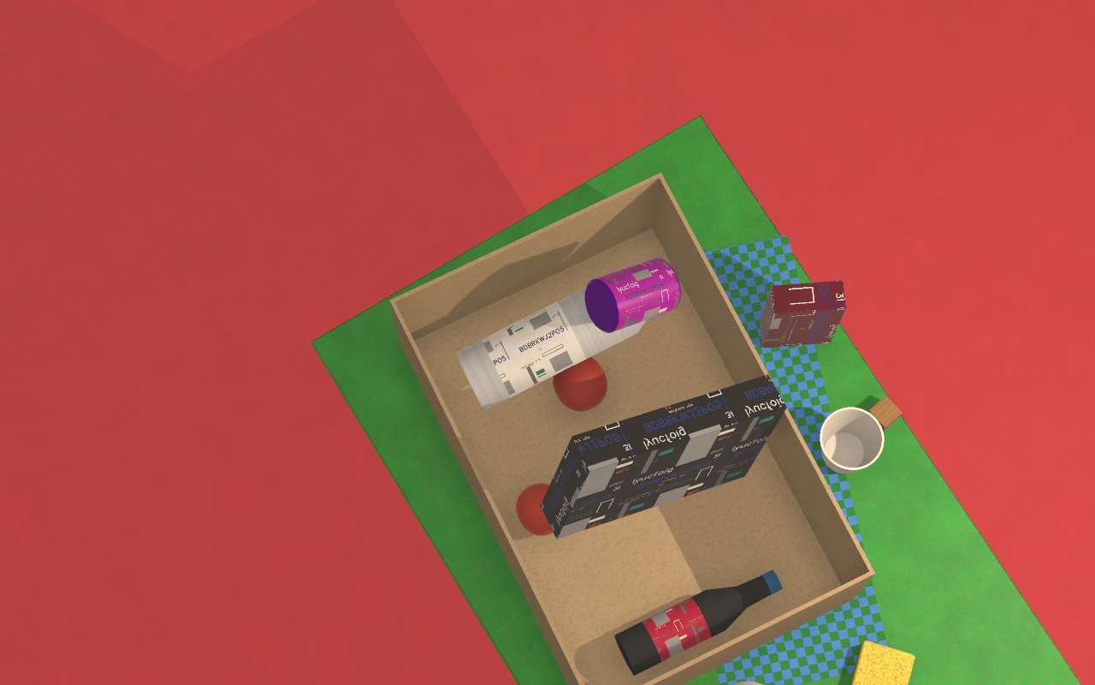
- what depth is the block located at column 885, row 413 at
A rough figure will do.
- ~3.1 meters
- Depth to the point at column 310, row 272, please. A rough figure will do.
- ~3.9 meters
- In this picture, how far from the camera is the bottle located at column 690, row 622? A rough figure will do.
- ~3.0 meters
